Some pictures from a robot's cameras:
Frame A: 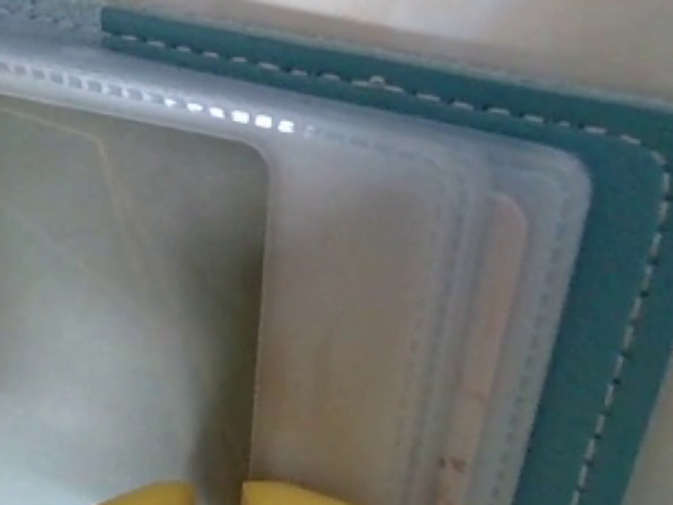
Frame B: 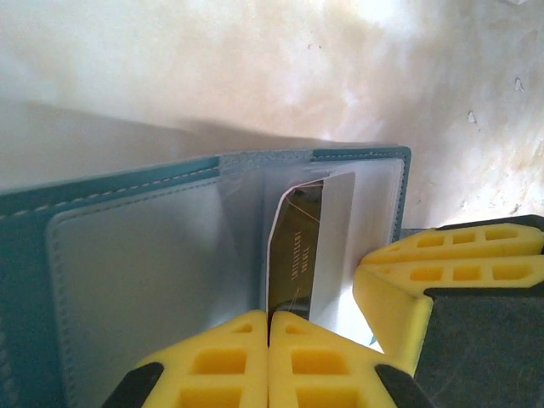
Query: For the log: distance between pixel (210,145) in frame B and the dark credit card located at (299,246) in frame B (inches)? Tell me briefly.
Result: About 2 in.
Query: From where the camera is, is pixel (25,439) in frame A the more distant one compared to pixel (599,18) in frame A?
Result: yes
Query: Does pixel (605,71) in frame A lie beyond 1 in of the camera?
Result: yes
